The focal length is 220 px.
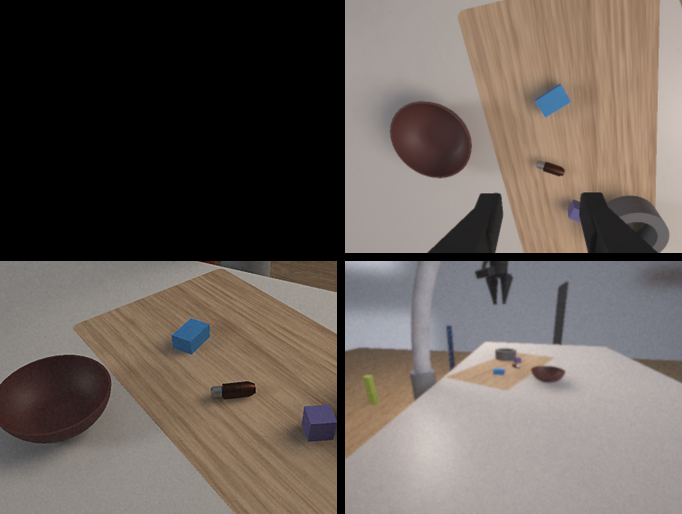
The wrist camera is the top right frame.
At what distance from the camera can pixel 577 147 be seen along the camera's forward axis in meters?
0.365

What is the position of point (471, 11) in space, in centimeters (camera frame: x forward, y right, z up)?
(33.3, -5.7, 16.0)

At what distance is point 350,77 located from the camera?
15.72 inches

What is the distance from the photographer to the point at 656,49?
30.1 cm

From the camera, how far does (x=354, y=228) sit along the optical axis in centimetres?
51.5

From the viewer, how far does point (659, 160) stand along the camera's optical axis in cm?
34.6

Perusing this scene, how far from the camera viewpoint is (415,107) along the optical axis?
0.367 meters

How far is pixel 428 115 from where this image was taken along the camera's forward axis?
1.274 ft

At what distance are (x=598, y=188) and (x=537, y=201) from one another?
119 mm

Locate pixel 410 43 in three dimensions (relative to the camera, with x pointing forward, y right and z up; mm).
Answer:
(363, -153, 123)

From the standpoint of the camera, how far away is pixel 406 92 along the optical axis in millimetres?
390

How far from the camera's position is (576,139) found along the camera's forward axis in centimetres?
36.1

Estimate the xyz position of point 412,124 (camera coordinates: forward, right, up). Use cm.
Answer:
(39.1, -16.7, 0.0)
